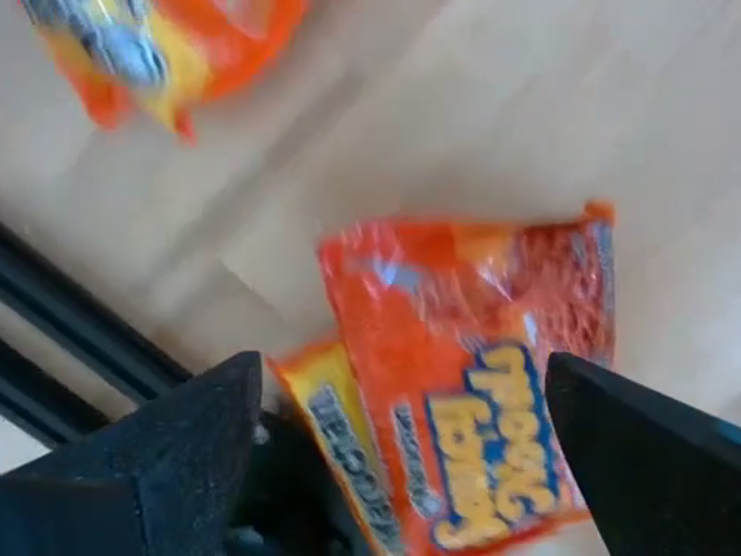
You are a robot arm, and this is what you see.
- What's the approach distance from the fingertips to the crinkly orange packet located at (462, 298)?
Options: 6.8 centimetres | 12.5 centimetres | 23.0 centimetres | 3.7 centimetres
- 6.8 centimetres
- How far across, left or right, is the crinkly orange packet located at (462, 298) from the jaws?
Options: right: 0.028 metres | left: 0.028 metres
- right: 0.028 metres
